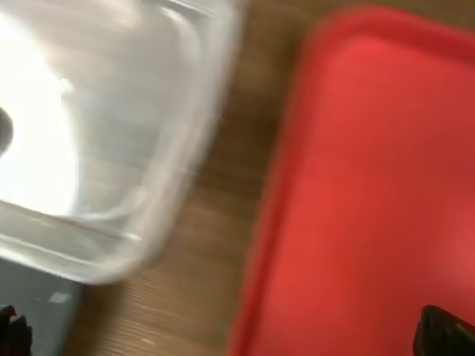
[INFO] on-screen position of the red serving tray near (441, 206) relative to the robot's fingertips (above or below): above
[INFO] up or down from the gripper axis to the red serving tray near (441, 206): down
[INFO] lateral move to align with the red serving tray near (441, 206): 15 centimeters to the right
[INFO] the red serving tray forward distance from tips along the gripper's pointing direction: 17 centimeters
